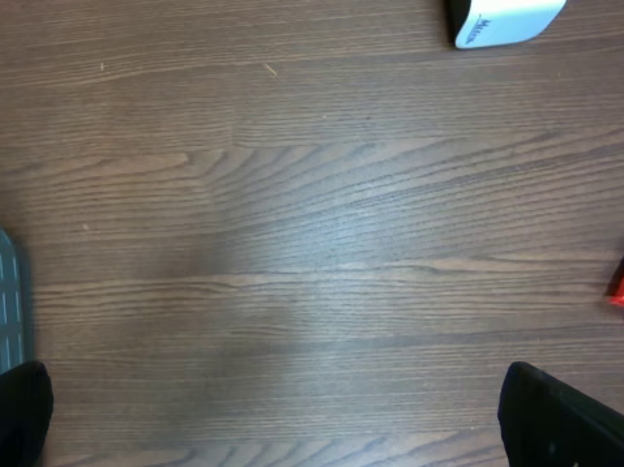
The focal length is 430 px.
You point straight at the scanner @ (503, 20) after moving 8 in right and 3 in up.
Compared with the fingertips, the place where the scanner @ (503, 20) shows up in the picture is higher.
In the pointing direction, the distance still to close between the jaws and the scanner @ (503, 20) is 14 in.
